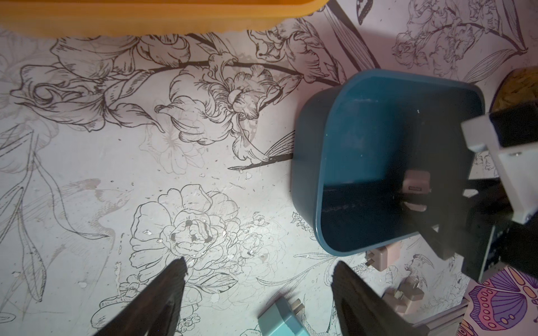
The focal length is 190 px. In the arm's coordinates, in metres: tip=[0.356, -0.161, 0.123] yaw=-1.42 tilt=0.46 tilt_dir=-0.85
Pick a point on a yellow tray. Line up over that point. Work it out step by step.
Yellow tray: pixel (45, 18)
Where the gripper would land: (218, 193)
Gap right in the image ≈ -0.082 m
Gap up in the image ≈ 0.113 m
Image right, in the arm's axes = (cos(yaw), sin(yaw)) = (cos(-1.42), sin(-1.42)) = (0.150, -0.989)
Image up, in the arm's axes = (-sin(yaw), cos(yaw)) = (0.989, 0.150)
Move = gap right · image right + gap up · image up = -0.082 · (0.150, -0.989) + 0.113 · (0.989, 0.150) = (0.099, 0.098) m
Goal = tip + move = (0.356, -0.161) + (0.099, 0.098) = (0.455, -0.063) m
Length of the move = √(0.099² + 0.098²) = 0.139 m
Lined up before moving (within 0.02 m)? 0.139 ≥ 0.02, so no
